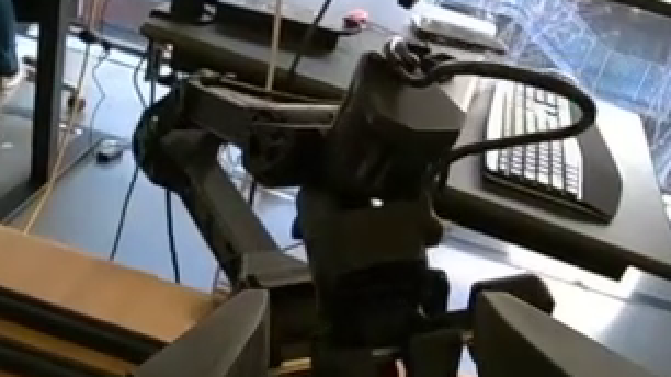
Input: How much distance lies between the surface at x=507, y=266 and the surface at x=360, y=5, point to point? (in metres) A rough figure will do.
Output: 1.6 m
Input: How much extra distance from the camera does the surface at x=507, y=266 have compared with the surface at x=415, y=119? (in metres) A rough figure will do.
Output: 2.2 m
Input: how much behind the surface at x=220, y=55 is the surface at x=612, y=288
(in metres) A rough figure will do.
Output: 1.7 m
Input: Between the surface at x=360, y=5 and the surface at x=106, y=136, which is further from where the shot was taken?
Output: the surface at x=106, y=136
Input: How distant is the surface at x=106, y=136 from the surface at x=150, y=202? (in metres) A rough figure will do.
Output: 0.4 m
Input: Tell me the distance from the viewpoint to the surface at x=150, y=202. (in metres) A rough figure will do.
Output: 2.3 m
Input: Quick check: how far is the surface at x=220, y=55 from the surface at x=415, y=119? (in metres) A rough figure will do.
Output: 0.6 m
